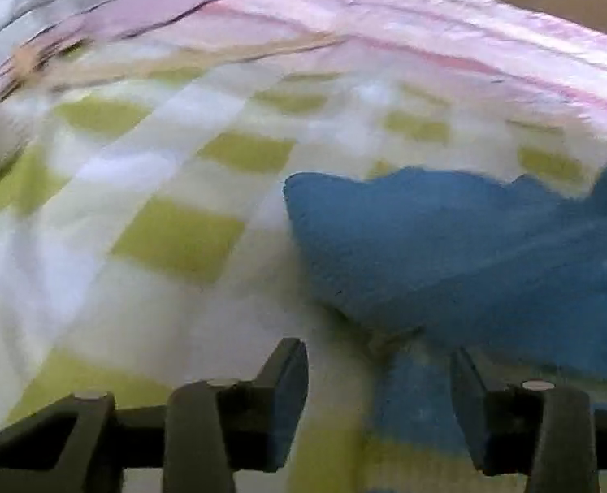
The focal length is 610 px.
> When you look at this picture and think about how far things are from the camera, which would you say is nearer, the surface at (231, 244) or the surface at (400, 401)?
The surface at (400, 401).
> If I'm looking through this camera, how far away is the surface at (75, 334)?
24.7 centimetres.
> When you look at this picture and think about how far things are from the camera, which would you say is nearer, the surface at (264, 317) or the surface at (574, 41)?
The surface at (264, 317).
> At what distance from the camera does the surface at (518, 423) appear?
9.6 centimetres.
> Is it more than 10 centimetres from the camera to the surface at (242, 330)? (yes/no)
Yes.
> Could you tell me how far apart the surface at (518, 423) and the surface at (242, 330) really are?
17.8 centimetres.
